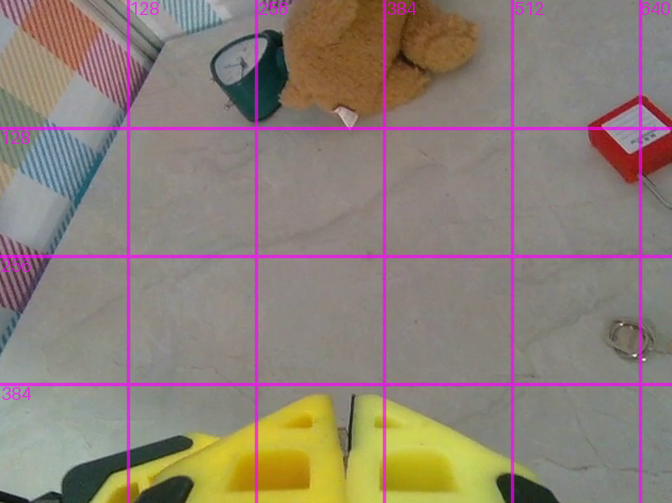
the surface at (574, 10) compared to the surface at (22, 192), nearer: surface at (574, 10)
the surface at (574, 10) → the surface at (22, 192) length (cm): 70
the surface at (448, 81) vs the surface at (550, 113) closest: surface at (550, 113)
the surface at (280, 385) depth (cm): 38
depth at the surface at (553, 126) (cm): 36
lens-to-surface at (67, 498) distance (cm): 15
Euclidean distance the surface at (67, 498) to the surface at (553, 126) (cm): 36
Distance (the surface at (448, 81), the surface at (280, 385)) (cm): 30
